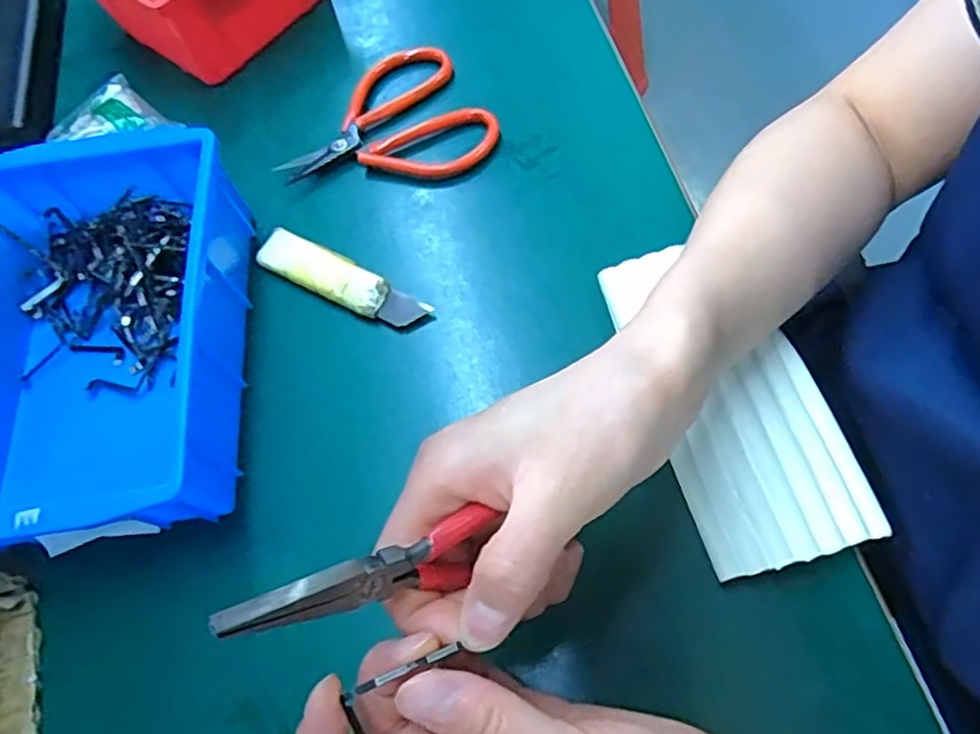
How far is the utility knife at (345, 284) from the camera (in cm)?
38.9
